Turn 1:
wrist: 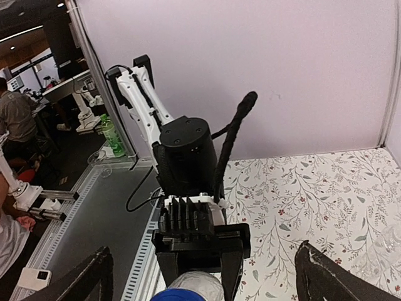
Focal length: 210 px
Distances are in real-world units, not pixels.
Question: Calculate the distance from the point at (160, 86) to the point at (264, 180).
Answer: 17.9 inches.

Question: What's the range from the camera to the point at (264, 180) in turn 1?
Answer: 25.4 inches.

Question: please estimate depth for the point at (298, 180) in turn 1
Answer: 24.0 inches.

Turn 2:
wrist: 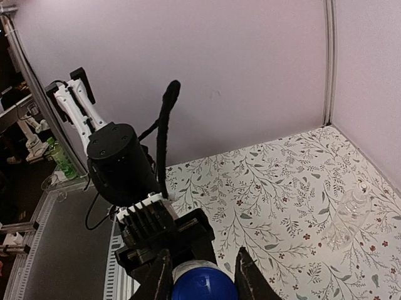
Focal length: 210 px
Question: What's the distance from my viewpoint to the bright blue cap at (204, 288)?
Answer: 2.5 inches.

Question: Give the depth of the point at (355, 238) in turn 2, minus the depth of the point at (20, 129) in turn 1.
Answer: -58.2 inches.

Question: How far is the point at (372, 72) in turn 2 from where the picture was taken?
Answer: 18.5 inches.

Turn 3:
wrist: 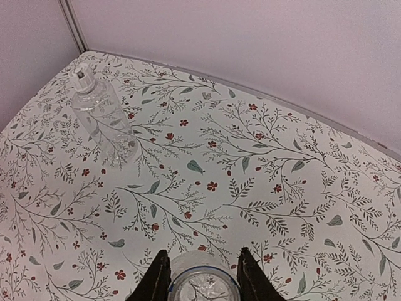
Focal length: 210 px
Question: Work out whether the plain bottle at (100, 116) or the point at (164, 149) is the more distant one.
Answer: The point at (164, 149).

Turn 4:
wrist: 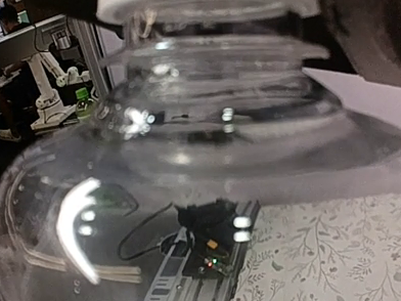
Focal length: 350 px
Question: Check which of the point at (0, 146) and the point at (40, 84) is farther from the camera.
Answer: The point at (0, 146).

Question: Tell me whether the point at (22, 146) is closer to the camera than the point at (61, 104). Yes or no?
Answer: No.

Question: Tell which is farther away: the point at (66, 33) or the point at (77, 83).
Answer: The point at (77, 83).

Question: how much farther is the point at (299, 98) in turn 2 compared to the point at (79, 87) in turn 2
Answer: 15.4 inches.

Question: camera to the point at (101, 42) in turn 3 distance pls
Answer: 23.4 inches.

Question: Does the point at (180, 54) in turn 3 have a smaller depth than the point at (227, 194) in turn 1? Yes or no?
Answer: Yes.

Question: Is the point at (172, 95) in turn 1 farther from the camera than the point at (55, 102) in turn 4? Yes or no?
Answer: No.

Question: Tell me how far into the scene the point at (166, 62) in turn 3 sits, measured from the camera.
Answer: 21.5 inches.

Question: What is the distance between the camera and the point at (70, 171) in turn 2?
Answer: 31.9 inches.

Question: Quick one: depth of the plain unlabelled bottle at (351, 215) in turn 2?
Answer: 13.0 inches.

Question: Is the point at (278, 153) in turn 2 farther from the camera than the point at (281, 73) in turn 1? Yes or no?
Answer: Yes.

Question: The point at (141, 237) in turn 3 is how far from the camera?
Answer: 11.6 inches.

